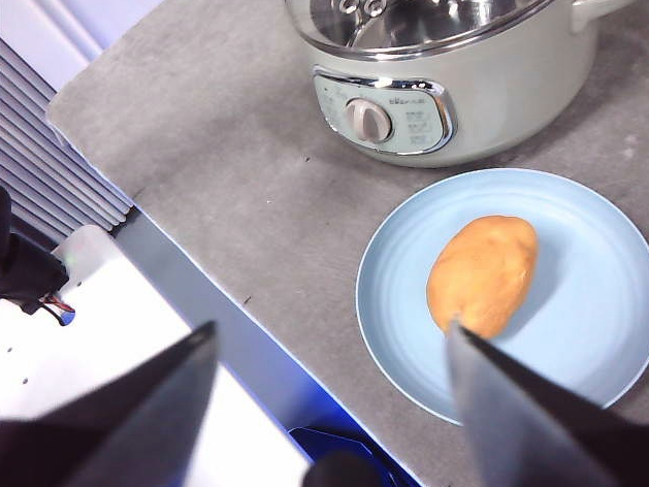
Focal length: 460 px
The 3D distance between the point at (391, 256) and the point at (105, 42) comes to 130.8 cm.
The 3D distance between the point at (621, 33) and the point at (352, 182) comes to 28.1 cm.
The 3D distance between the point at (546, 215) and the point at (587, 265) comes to 4.9 cm.
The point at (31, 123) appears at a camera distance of 130.3 cm.
